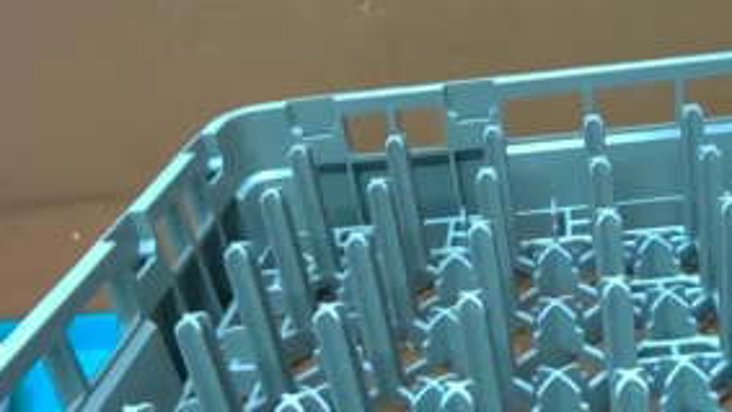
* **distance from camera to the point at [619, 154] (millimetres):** 474
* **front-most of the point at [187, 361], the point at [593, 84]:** point at [187, 361]
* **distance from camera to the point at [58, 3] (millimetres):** 644
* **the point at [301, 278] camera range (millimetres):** 466
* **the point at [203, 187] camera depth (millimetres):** 472
